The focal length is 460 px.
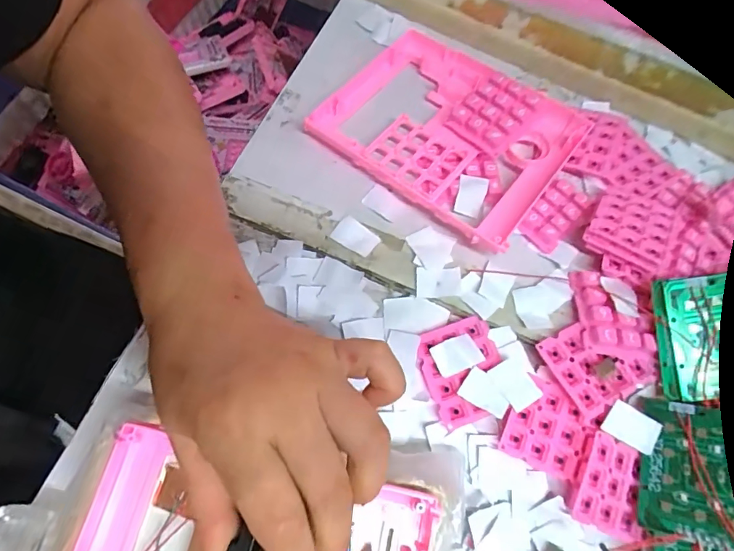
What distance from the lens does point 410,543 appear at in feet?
0.756

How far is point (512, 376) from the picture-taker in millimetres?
283

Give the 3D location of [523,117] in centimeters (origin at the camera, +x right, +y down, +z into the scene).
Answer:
(11.0, -11.1, 32.5)

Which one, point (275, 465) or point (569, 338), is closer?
point (275, 465)

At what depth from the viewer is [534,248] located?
1.033ft

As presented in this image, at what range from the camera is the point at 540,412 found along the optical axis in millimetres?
278

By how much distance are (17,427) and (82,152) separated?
7.67 inches

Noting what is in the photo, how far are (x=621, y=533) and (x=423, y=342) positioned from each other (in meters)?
0.152

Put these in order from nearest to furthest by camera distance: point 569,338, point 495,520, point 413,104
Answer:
1. point 495,520
2. point 569,338
3. point 413,104

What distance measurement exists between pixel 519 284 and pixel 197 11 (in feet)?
3.344

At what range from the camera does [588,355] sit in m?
0.281

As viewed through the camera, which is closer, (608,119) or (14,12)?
(14,12)

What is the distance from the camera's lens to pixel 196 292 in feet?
0.749

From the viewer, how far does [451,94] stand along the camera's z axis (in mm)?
350

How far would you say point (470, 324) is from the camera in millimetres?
296

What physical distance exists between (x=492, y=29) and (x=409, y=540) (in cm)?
36.9

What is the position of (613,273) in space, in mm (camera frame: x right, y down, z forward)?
(160, -1, 298)

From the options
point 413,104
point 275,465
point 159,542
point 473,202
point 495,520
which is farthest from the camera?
point 413,104

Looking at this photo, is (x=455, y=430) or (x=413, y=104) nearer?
(x=455, y=430)

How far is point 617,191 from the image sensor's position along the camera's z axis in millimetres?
322

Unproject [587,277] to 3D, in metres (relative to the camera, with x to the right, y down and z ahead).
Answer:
(0.147, 0.001, 0.306)

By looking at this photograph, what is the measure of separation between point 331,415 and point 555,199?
0.744ft

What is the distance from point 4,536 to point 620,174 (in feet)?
1.406
